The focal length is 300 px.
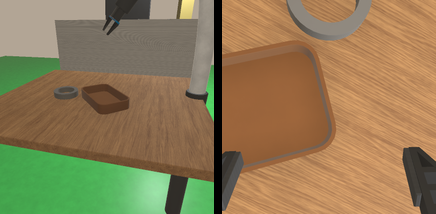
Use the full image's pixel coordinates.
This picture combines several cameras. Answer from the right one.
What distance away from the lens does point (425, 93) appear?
1.318 ft

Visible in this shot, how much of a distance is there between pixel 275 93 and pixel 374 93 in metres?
0.13

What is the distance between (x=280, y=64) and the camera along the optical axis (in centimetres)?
37.7

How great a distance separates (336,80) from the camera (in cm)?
38.8

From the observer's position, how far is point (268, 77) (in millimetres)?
374

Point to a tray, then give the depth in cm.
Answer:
[240, 111], 36.8 cm

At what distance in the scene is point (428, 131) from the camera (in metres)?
0.40

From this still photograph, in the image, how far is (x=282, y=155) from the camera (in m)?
0.36

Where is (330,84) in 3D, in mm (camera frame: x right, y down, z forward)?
(3, -29, 386)

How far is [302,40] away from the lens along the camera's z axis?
0.39 metres

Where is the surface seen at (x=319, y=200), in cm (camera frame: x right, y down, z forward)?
(-1.3, 11.8, 37.6)

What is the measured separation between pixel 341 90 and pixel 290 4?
0.12 meters

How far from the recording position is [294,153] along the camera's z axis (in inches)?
13.86
